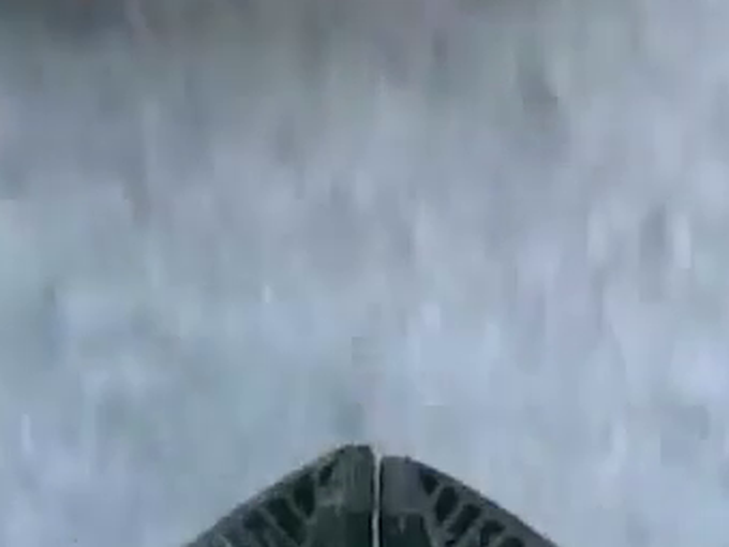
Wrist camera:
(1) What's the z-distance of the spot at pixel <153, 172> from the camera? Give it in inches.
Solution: 6.4 in
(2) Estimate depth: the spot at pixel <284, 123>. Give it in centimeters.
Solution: 16.1 cm
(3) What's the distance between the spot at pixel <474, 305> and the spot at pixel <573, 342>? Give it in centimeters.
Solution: 1.6 cm
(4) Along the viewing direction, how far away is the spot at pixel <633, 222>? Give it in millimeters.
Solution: 145 mm
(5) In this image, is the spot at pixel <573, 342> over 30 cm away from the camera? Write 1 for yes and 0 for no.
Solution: 0
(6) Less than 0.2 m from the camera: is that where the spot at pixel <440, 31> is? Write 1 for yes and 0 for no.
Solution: 1
